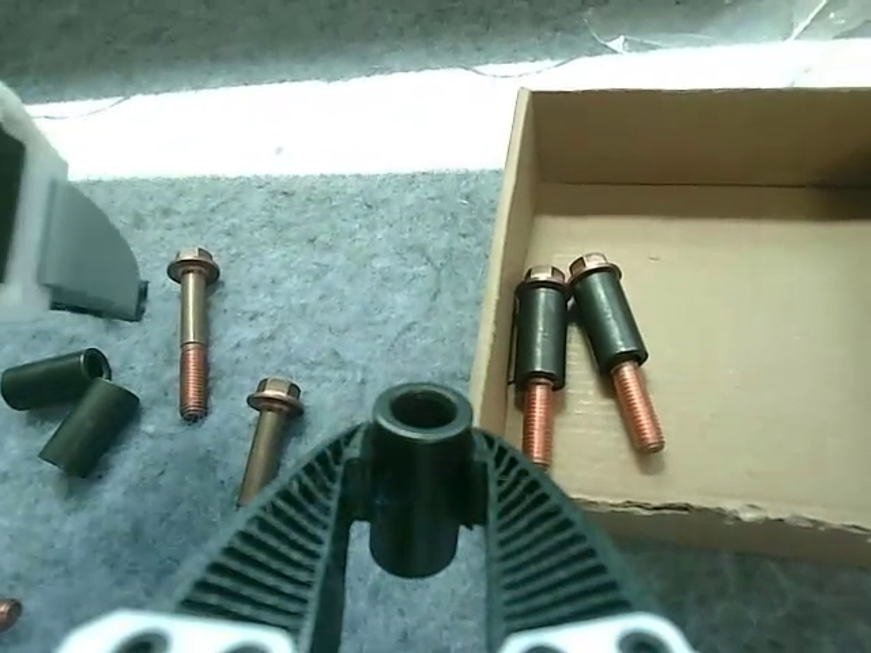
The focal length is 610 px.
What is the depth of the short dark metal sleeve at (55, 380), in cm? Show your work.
True span ≈ 1.8 cm
Edge pixels: (50, 357), (60, 402)
Span in pixels = sqrt((60 - 50)^2 + (402 - 357)^2) = 46 px
Depth = focal length * true span / span in pixels = 610 * 1.8 / 46 = 23.9 cm
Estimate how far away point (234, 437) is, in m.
0.23
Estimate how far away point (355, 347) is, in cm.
24.4
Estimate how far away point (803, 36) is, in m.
0.30
